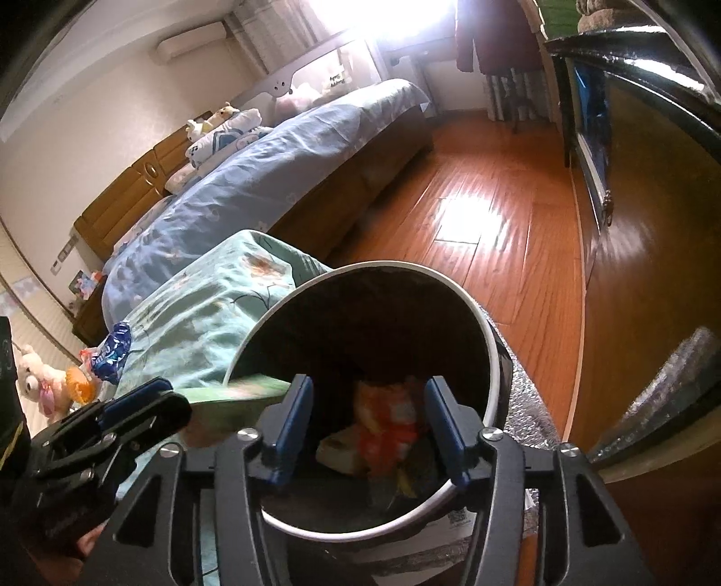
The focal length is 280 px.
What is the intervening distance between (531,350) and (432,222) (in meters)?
0.59

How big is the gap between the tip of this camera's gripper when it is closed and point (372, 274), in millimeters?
99

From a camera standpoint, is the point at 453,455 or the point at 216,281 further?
the point at 216,281

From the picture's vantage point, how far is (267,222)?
0.68m

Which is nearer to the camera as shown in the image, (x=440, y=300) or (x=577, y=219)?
(x=440, y=300)

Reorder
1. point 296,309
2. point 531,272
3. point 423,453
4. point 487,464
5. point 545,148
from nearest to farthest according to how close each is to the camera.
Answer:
point 487,464 → point 423,453 → point 296,309 → point 531,272 → point 545,148

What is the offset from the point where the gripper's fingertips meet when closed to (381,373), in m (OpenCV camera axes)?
(0.013, 0.022, 0.128)

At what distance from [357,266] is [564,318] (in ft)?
1.92

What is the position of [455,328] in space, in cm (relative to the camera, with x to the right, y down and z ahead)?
(5.9, 1.2, 17.6)

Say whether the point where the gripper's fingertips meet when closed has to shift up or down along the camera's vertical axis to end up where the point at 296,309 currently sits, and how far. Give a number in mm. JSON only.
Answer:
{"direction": "up", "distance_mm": 38}

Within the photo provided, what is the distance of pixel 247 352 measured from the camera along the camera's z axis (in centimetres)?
20.5

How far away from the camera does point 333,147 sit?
0.80m

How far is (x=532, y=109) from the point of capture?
1.29 metres

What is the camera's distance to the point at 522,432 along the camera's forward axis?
0.944 ft

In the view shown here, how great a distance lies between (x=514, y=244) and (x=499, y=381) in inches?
30.53

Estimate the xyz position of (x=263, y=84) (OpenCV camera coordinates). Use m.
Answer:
(-0.724, -1.607, 1.381)

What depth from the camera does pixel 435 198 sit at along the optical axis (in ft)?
3.42

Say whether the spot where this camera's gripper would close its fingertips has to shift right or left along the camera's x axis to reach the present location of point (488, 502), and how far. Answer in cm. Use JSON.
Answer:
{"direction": "right", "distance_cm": 2.9}

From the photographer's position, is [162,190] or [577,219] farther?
[162,190]

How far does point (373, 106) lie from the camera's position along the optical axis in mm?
924

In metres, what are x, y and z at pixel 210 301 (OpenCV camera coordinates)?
(-0.148, -0.009, 0.237)

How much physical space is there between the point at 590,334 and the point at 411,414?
0.33 meters

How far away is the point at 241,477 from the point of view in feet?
0.19

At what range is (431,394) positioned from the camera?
104mm

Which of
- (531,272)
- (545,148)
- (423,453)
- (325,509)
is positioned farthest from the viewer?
(545,148)

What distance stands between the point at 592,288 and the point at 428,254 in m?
0.55

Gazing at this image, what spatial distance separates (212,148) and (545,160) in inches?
70.55
